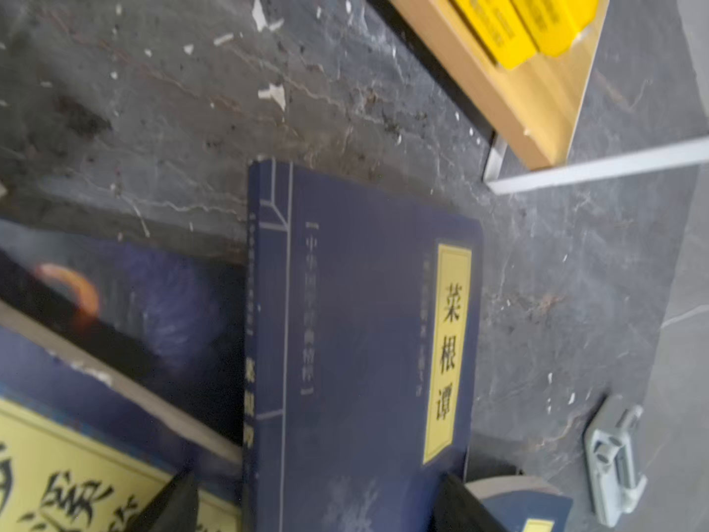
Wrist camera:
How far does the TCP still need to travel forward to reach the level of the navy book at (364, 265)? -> ~4.4 cm
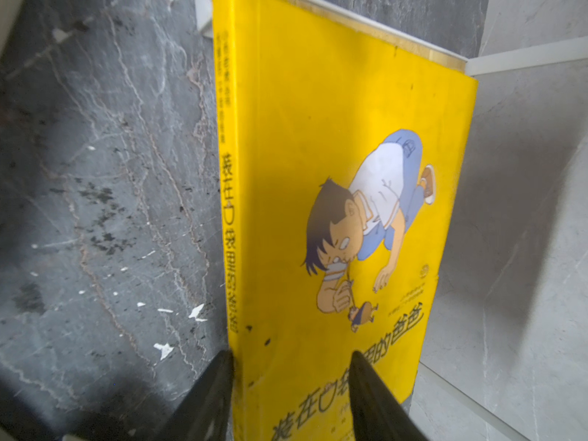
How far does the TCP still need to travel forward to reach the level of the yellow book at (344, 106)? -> ~3.6 cm
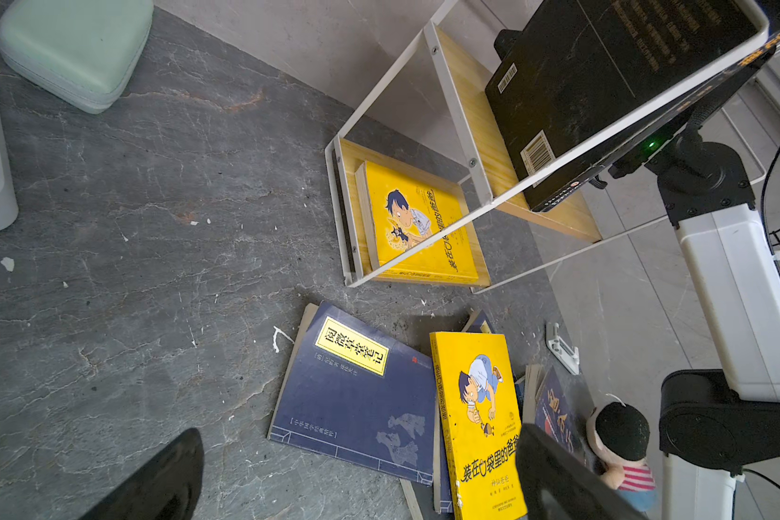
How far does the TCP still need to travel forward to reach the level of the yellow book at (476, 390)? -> ~24.4 cm
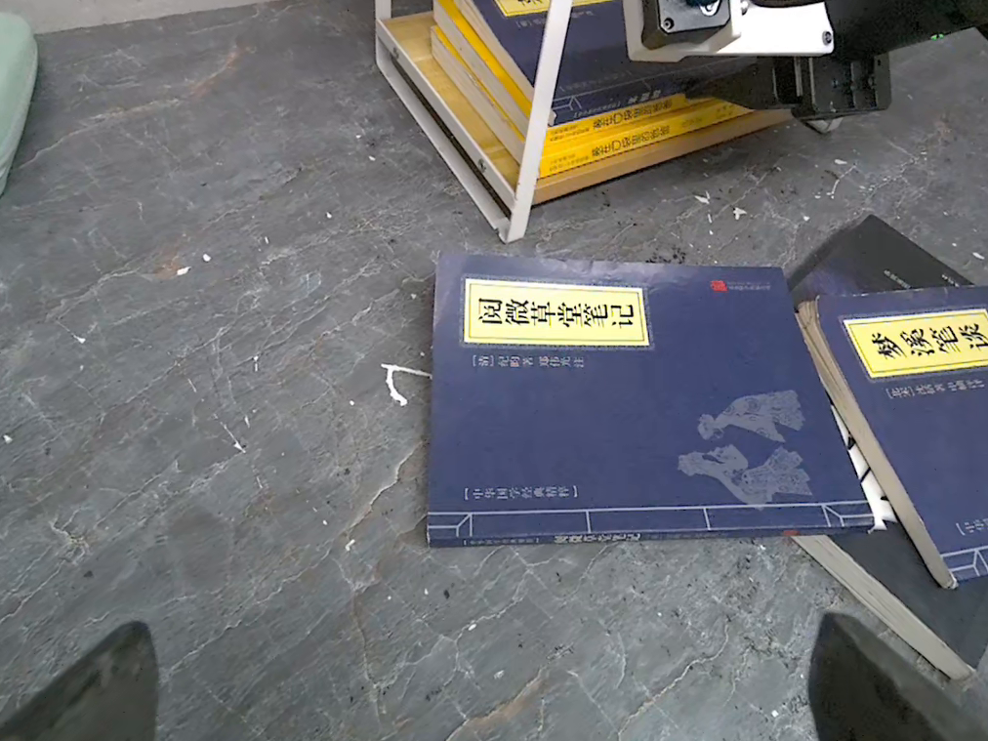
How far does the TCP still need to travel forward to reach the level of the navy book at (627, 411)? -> ~19.3 cm
